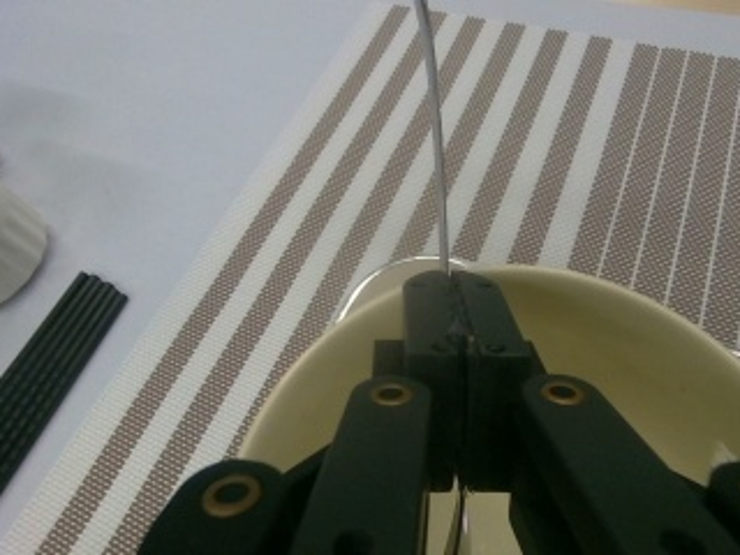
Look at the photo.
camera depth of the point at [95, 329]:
22cm.
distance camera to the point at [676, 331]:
11cm.
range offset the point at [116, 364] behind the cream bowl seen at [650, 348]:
9cm.
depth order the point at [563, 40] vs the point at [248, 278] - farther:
The point at [563, 40].
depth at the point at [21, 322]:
23cm.
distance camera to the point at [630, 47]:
25cm.
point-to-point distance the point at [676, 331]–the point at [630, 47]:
20cm.
